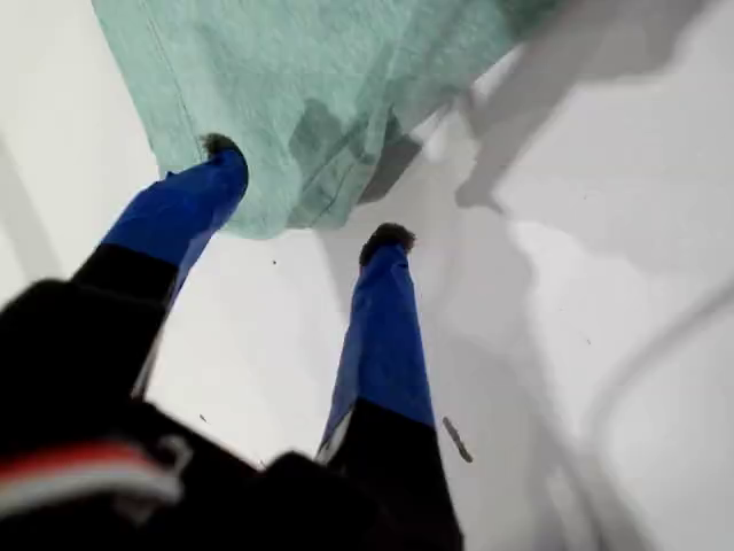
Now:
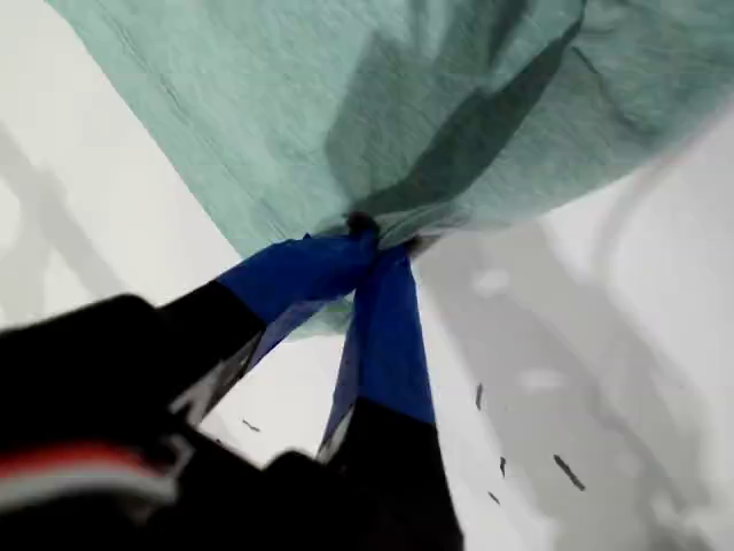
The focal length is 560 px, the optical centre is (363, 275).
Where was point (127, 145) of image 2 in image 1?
[56, 37]
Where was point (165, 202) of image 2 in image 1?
[85, 106]
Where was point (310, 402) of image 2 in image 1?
[204, 352]
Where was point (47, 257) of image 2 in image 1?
out of view
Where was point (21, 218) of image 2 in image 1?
out of view
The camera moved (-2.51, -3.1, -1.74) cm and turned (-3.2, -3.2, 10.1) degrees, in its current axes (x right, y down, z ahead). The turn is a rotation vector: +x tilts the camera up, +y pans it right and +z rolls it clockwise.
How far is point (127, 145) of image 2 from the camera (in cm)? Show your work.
In image 1: (56, 37)
Lens distortion: small
Without the rotation = (56, 37) rotated by (3.2, 3.2, -10.1) degrees = (50, 62)
Shift in y = 62 - 145 = -83 px
Pixels from centre = 62 - 275 = -213 px
Depth = (focal length * move down - pixels from centre * move ahead) / shift = (560 * (-3.1) - (-213) * (-1.74)) / (-83) = (-1736 - 370.62) / (-83) = -2106.62 / (-83) = 25.4 cm
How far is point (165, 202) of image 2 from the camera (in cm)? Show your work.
In image 1: (85, 106)
Lens distortion: small
Without the rotation = (85, 106) rotated by (3.2, 3.2, -10.1) degrees = (91, 125)
Shift in y = 125 - 202 = -77 px
Pixels from centre = 125 - 275 = -150 px
Depth = (focal length * move down - pixels from centre * move ahead) / shift = (560 * (-3.1) - (-150) * (-1.74)) / (-77) = (-1736 - 261) / (-77) = -1997 / (-77) = 25.9 cm
